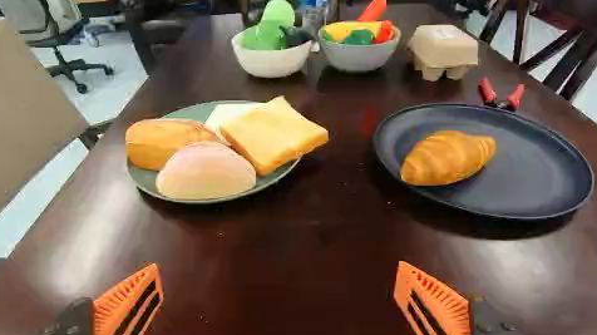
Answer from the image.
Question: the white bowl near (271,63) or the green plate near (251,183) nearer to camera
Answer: green plate

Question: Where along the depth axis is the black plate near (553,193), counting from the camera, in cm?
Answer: 34.0

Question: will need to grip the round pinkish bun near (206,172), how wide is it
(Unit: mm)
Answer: 64

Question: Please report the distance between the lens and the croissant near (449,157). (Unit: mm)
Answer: 341

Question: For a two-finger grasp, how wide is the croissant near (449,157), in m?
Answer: 0.067

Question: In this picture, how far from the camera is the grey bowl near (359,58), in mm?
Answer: 579

